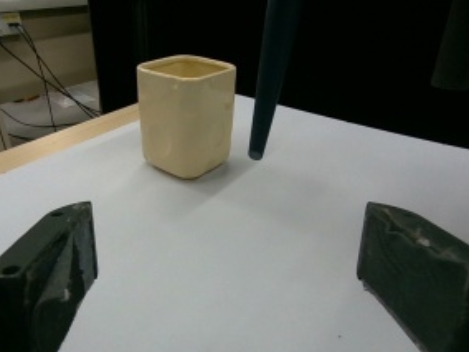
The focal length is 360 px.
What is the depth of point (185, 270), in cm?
28.1
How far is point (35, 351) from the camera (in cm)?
6.8
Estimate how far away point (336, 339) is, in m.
0.233
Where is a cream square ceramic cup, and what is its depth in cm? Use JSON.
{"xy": [185, 83], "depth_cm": 32.8}
